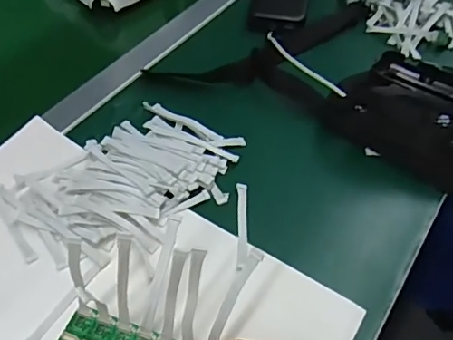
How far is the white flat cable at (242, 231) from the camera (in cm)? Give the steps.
Endpoints: (241, 183), (242, 267)
Real span ~ 7.4 cm
Apparent span = sqrt((242 - 241)**2 + (267 - 183)**2) = 84 px
Focal length ~ 500 px
Depth = focal length * real span / apparent span = 500 * 7.4 / 84 = 44.0 cm
